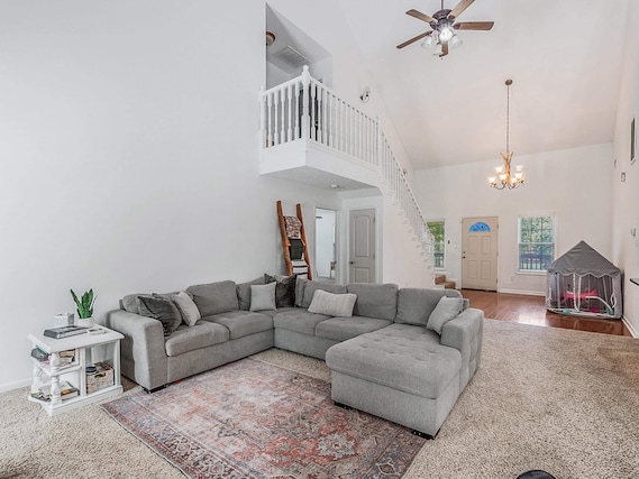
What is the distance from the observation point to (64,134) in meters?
3.25

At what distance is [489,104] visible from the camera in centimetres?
740

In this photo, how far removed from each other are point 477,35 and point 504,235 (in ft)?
15.8

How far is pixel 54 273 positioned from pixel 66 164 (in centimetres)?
108

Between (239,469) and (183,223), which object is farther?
(183,223)

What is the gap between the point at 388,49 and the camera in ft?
22.9

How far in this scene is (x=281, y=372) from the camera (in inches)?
135

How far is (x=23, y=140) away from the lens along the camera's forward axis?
9.89 ft

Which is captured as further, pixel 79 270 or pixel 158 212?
pixel 158 212

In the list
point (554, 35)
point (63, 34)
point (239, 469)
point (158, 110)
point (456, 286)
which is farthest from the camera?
point (456, 286)

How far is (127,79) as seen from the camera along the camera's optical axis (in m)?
3.69

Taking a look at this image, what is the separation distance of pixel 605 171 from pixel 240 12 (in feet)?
27.1

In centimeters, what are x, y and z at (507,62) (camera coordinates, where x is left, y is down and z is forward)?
(-360, -341, 644)

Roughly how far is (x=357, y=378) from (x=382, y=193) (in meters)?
4.31

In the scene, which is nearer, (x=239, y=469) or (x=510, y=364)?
(x=239, y=469)

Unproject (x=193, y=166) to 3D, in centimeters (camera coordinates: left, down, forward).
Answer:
(166, -96, 437)

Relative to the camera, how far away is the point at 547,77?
6.52 metres

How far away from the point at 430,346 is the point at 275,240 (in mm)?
3390

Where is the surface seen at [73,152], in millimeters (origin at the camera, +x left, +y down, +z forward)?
(2472, -880, 3305)

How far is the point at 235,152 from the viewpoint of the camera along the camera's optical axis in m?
4.86

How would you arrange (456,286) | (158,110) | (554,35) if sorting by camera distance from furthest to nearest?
(456,286) → (554,35) → (158,110)

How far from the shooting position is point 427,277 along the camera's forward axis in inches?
298

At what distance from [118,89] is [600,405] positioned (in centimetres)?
550
